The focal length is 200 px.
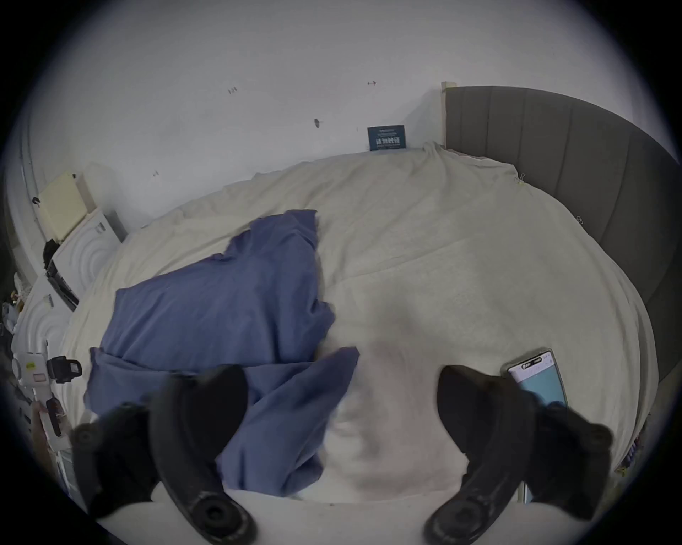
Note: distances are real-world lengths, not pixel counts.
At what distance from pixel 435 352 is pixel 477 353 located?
4.7 cm

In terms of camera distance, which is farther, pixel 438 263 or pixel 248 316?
pixel 438 263

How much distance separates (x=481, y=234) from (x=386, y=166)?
1.331 ft

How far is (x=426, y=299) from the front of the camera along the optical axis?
0.724 feet

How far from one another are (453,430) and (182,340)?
318 millimetres

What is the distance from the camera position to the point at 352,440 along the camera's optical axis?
137mm

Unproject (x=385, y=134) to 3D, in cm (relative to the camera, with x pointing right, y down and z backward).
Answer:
(21.0, -64.7, -78.6)

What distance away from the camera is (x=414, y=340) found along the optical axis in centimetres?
19.2

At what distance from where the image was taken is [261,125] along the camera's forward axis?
715 millimetres

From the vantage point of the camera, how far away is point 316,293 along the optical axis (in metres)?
0.23

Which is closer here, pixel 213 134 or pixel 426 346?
pixel 426 346

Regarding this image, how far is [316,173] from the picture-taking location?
615mm

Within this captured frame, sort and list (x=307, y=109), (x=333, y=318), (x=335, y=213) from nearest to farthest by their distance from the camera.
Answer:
(x=333, y=318), (x=335, y=213), (x=307, y=109)

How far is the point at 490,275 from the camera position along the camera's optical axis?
218 mm

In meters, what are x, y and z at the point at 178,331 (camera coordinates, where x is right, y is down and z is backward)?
(-0.241, 0.088, -0.228)

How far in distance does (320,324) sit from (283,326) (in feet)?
0.13

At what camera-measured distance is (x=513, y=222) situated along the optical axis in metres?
0.26

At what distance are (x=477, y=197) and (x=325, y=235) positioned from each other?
1.034 ft

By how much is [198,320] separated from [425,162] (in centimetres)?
68.7

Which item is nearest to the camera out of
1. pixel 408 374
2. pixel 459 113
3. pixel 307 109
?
pixel 408 374

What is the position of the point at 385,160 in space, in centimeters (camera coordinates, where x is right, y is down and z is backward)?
(15.2, -38.6, -61.5)

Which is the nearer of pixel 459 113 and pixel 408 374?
pixel 408 374

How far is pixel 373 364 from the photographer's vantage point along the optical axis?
0.18 m
